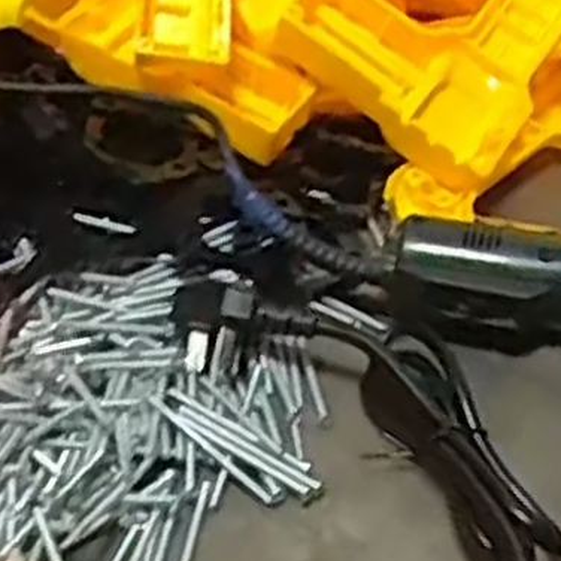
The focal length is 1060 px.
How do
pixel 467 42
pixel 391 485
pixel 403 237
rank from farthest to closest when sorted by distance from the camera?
pixel 467 42 > pixel 403 237 > pixel 391 485

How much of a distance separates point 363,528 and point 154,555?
75 millimetres

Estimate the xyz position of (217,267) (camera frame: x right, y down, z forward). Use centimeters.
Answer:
(-2.6, -0.5, 44.9)

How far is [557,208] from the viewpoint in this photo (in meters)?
0.52

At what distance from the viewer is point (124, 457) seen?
39.3 cm

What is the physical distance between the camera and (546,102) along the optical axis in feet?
1.80

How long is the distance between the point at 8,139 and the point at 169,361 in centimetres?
13.0

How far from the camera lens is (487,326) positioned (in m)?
0.43

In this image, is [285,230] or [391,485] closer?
[391,485]

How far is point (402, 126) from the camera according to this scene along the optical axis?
1.589 feet

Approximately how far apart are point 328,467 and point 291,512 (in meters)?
0.02

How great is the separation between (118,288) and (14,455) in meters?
0.10

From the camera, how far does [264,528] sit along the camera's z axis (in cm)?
38.2

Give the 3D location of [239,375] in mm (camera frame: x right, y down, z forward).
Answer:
(-16, 38, 427)

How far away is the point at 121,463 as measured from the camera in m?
0.39

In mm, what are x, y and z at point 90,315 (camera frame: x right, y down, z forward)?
(-77, 15, 434)

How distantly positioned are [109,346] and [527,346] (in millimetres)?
170

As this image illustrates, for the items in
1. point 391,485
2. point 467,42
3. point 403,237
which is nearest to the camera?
point 391,485

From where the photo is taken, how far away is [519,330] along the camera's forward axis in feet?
1.40

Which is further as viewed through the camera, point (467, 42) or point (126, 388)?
point (467, 42)

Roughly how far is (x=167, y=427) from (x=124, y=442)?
0.02 m

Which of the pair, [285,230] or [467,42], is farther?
[467,42]

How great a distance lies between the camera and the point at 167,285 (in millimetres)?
451
